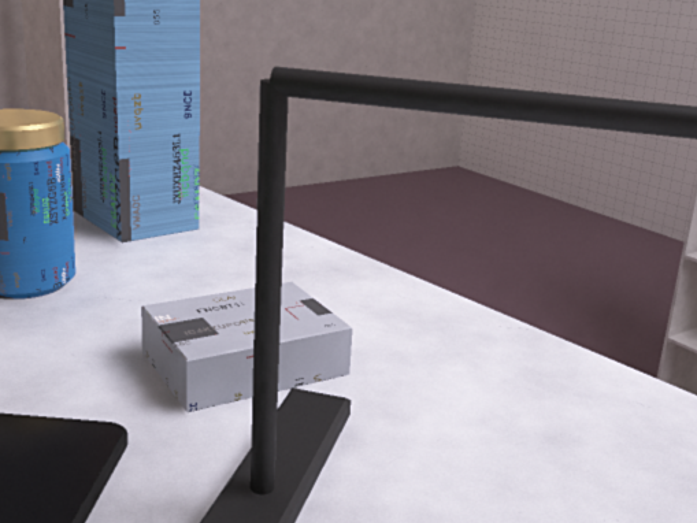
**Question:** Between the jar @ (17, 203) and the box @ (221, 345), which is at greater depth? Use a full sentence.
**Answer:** Comparing how far the jar @ (17, 203) and the box @ (221, 345) are from the camera, the farther is the jar.

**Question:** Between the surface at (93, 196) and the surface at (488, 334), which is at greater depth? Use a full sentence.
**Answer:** Comparing how far the surface at (93, 196) and the surface at (488, 334) are from the camera, the farther is the surface at (93, 196).

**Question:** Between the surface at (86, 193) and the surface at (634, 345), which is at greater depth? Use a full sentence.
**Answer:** Comparing how far the surface at (86, 193) and the surface at (634, 345) are from the camera, the farther is the surface at (634, 345).

